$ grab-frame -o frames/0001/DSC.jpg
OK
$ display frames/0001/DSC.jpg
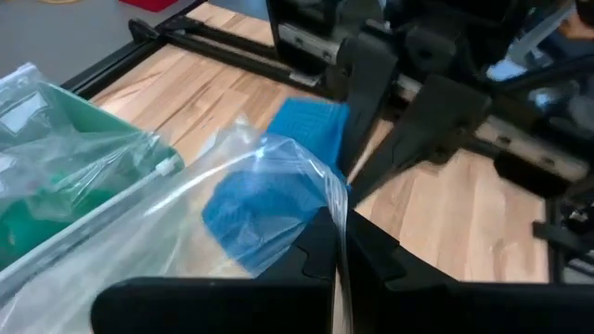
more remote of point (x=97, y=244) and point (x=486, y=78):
Point (x=97, y=244).
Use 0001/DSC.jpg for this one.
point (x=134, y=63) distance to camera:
21.7 inches.
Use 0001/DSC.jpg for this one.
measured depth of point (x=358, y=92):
5.9 inches.
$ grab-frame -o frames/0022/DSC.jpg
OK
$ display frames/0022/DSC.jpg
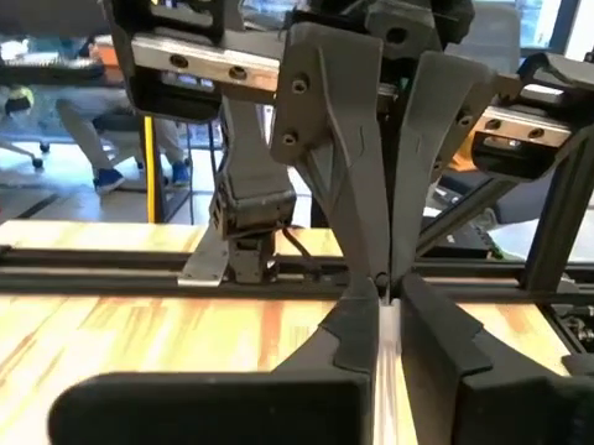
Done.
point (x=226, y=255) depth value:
21.0 inches.
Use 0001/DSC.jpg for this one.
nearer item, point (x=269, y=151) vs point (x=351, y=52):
Point (x=269, y=151).
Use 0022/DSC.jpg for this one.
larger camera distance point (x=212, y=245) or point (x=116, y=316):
Point (x=212, y=245).
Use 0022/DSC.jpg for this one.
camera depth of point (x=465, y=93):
5.3 inches.
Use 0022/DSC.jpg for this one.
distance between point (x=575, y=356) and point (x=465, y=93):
15.4 inches.
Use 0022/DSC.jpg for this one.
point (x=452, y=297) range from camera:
18.9 inches.
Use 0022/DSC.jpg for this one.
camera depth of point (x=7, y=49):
64.6 inches.
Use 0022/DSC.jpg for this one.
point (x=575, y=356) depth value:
15.2 inches.
